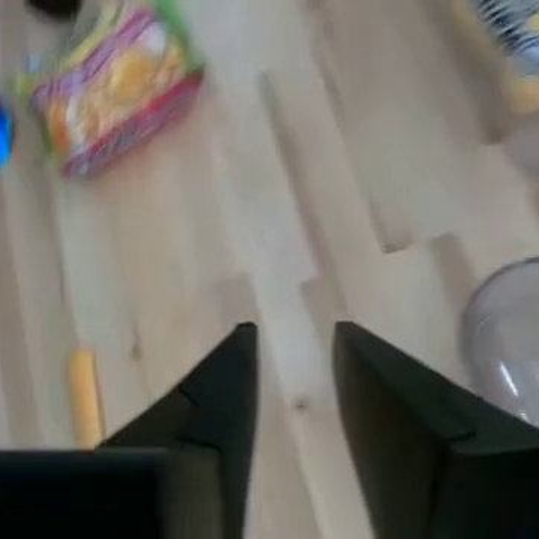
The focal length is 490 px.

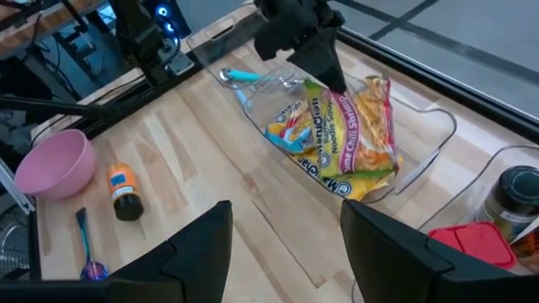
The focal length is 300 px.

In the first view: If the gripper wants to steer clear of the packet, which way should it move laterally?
Right
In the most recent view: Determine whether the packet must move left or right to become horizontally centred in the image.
Left
